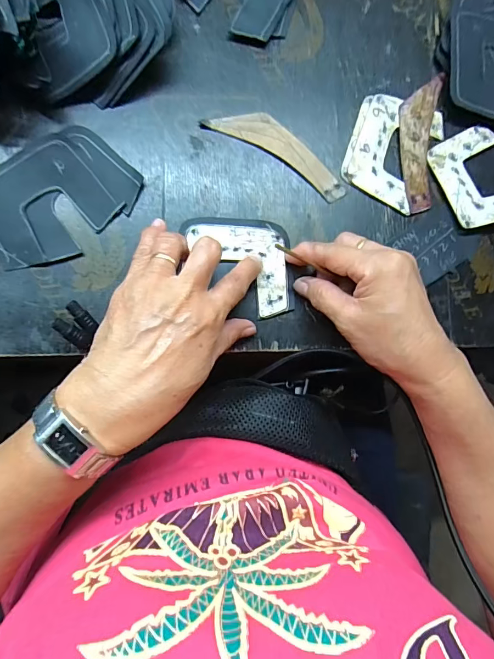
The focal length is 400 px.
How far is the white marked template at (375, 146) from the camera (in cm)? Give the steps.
Edges: (440, 112), (397, 210)
True size: about 9.5 cm
Size in pixels = sqrt((440 - 397)^2 + (210 - 112)^2) = 107 px
Depth = focal length * true size / size in pixels = 400 * 9.5 / 107 = 35.5 cm
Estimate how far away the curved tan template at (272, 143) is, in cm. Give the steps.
Edges: (214, 118), (344, 196)
True size: about 12.6 cm
Size in pixels = sqrt((344 - 214)^2 + (196 - 118)^2) = 152 px
Depth = focal length * true size / size in pixels = 400 * 12.6 / 152 = 33.2 cm
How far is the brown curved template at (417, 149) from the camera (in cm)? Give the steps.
Edges: (426, 83), (412, 215)
True size: about 11.7 cm
Size in pixels = sqrt((426 - 412)^2 + (215 - 83)^2) = 133 px
Depth = focal length * true size / size in pixels = 400 * 11.7 / 133 = 35.2 cm
